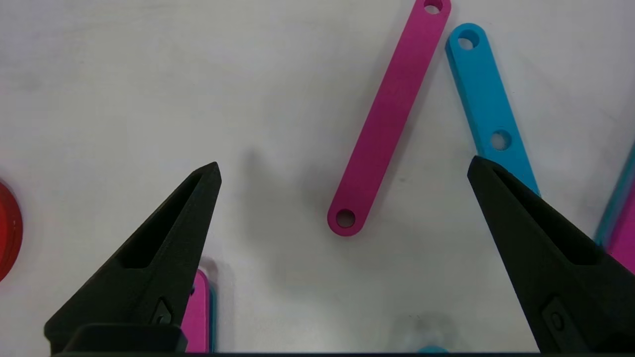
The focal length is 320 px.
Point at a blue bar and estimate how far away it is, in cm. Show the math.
Location: (488, 107)
Endpoints: (468, 121), (510, 106)
Apparent size = √((510 - 468)² + (121 - 106)²) = 45 px
Physical size ≈ 2.0 cm
Depth = focal length · physical size / apparent size = 320 · 2.0 / 45 = 14.2 cm
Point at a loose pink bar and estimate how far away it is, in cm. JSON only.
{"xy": [389, 116], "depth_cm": 15.1}
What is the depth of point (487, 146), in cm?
14.8
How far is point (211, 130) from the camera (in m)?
0.165
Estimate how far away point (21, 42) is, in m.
0.176
